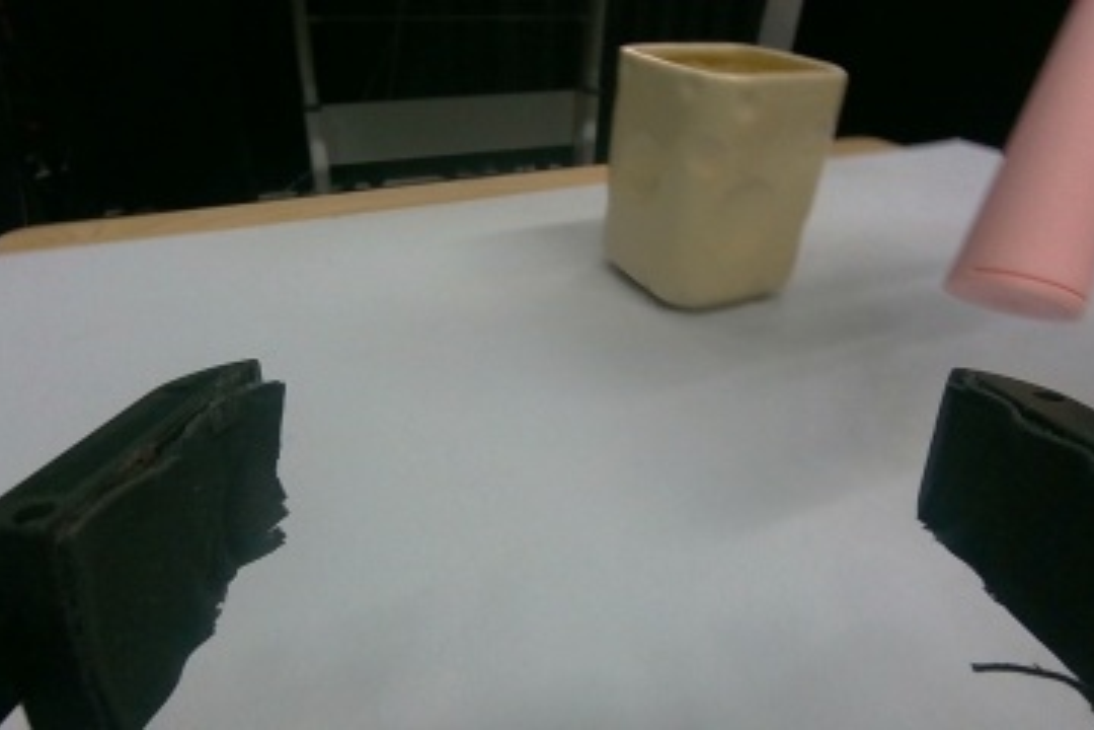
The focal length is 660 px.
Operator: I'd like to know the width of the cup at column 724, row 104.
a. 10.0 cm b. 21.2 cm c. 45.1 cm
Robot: a.
